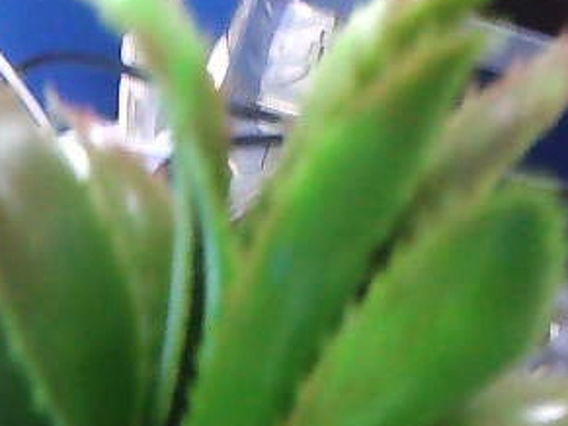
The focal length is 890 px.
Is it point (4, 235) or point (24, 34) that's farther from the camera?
point (24, 34)
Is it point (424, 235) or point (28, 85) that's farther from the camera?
point (28, 85)
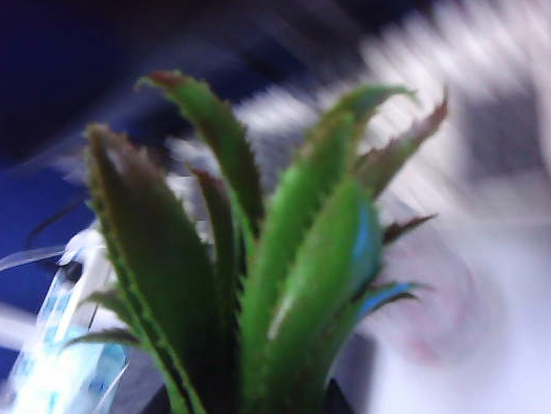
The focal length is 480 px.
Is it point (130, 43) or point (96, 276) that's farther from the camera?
point (96, 276)
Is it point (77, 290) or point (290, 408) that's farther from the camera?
point (77, 290)
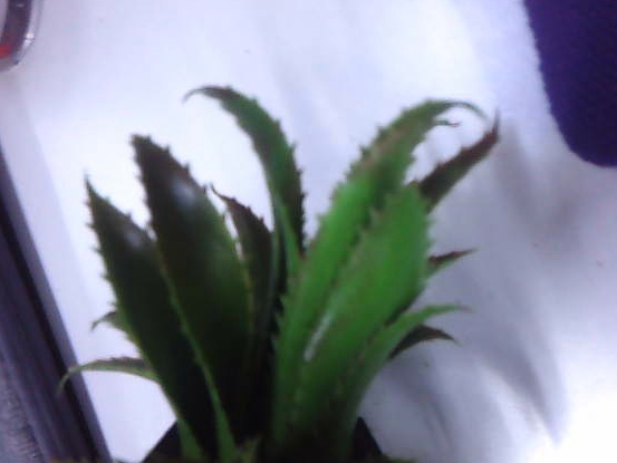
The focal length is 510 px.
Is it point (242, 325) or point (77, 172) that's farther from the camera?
point (77, 172)
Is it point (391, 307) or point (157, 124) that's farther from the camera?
point (157, 124)
